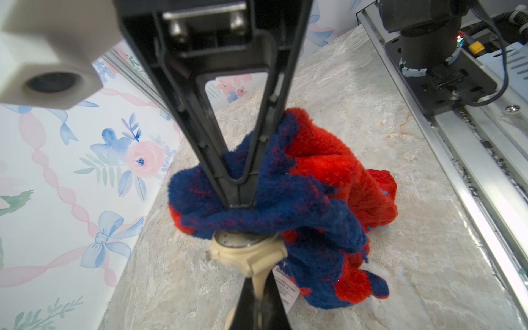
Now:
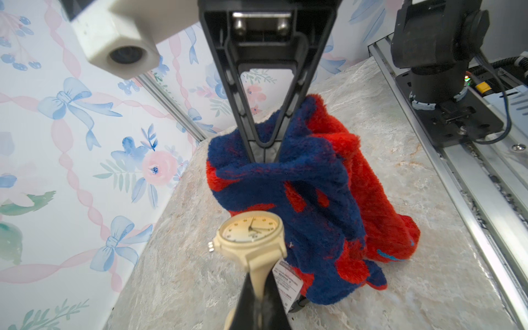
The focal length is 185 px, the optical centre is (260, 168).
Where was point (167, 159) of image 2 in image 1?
[153, 149]
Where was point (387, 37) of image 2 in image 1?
[376, 2]
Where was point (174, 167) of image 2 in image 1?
[161, 157]
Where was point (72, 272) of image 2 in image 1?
[62, 271]
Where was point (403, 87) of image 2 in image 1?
[393, 55]
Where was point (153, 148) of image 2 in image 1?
[136, 138]
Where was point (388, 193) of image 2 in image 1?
[378, 167]
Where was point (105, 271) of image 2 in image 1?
[97, 267]
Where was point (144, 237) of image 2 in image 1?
[136, 230]
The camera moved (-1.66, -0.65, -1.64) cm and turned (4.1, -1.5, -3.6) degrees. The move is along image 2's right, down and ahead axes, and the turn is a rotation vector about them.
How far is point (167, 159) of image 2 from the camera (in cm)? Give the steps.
In image 1: (153, 149)
Lens distortion: small
With the camera's turn undone = (153, 149) rotated by (-4.1, 1.5, 3.6) degrees = (161, 156)
Shift in x = 161 - 167 = -6 px, too small to triangulate
Depth ~ 71.5 cm
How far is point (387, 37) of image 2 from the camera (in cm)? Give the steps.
In image 1: (376, 2)
Lens distortion: small, but non-square pixels can throw off triangulation
Depth ~ 49.3 cm
